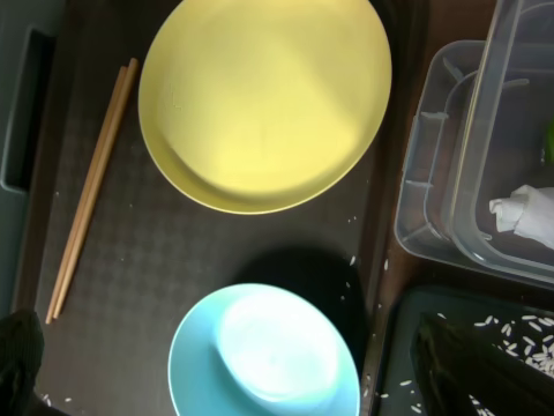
Prompt: You're trying to reach the white napkin near [546, 214]. Move left or right?
A. right
B. left
Response: A.

Prompt: Say how far the tool tip is from the light-blue bowl near [208, 393].
A. 19.3cm
B. 34.6cm
Response: A.

Prompt: Along the approach vector, what's the offset from the TCP to the white napkin near [546, 214]?
A. 7.4cm
B. 11.1cm
Response: B.

